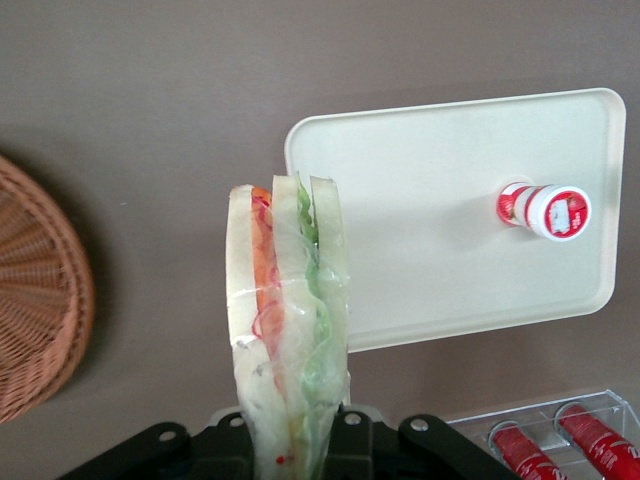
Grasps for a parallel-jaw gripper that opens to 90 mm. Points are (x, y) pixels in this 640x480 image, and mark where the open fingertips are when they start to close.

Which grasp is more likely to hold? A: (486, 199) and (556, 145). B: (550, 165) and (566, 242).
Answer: B

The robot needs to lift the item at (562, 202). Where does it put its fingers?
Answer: [[534, 245], [555, 174]]

